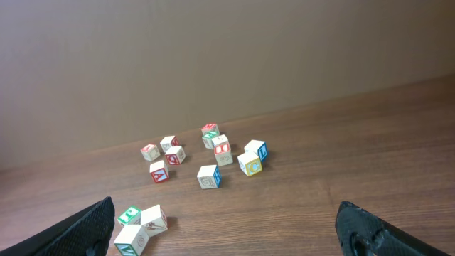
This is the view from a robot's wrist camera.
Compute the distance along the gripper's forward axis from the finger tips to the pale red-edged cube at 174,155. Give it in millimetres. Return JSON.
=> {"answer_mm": 358}
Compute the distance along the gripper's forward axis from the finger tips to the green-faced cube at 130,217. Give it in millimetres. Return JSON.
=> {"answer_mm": 188}
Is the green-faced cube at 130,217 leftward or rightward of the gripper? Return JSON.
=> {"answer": "left"}
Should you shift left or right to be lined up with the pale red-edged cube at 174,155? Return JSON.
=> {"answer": "left"}
